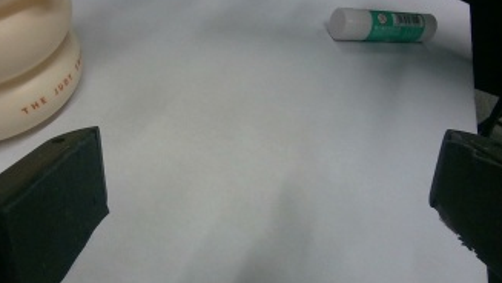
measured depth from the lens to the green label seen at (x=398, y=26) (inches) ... 11
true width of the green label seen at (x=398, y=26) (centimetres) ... 2
